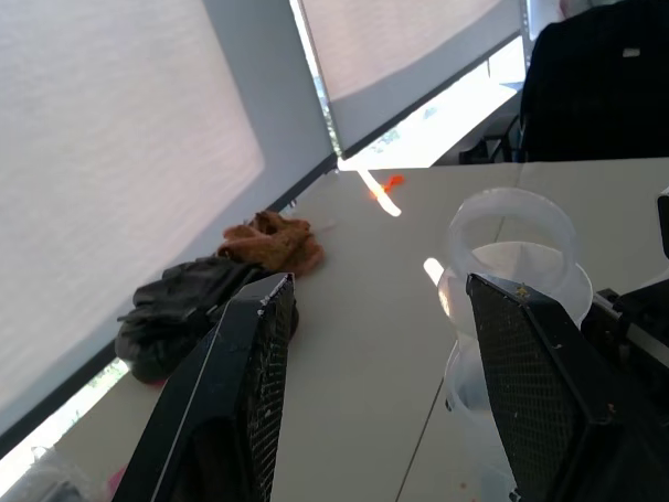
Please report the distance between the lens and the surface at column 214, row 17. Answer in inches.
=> Estimated at 33.5 in.
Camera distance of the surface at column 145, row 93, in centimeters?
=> 75.7 cm.
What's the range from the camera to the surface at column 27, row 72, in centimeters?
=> Roughly 61.6 cm from the viewpoint.
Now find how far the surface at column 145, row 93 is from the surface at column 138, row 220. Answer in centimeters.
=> Around 22.1 cm.
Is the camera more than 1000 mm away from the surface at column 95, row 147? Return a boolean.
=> False
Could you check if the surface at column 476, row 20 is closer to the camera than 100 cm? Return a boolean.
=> False
